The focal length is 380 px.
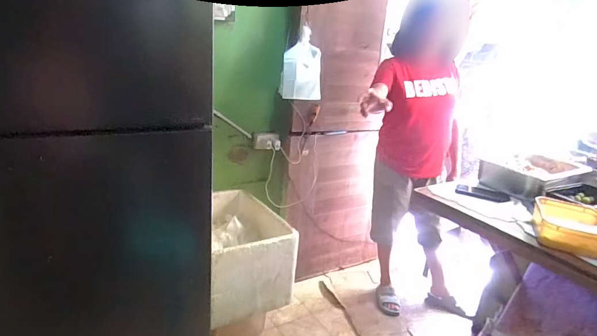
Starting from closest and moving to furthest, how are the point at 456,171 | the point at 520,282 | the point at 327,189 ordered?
the point at 520,282
the point at 456,171
the point at 327,189

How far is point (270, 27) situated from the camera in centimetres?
160.6

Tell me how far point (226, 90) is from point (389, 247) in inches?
44.20

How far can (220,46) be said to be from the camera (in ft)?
5.221

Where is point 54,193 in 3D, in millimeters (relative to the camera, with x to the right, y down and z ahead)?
(-699, 73, 1085)

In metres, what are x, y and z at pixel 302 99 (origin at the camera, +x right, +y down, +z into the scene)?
(0.017, -0.301, 1.674)

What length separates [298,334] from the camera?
1732 millimetres

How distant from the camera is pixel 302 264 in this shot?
6.811ft

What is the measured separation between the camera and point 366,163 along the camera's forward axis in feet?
6.804

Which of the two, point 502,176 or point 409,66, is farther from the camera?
point 409,66

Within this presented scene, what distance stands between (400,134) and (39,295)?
1.431 meters

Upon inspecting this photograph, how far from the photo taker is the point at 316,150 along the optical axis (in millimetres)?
1881

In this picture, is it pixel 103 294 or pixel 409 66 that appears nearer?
pixel 103 294

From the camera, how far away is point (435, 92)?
62.71 inches

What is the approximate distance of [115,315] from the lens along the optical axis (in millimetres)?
1259

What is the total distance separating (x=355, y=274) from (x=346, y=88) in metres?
1.107

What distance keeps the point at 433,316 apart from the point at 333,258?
1.983ft

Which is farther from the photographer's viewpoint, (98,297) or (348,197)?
(348,197)

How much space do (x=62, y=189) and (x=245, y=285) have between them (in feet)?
2.291

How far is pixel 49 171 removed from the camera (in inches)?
41.99

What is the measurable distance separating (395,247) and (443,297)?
1.278 feet

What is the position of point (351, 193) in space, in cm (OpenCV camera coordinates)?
(29.7, 14.3, 211.6)

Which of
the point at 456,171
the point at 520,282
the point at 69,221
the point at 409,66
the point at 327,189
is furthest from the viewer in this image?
the point at 327,189
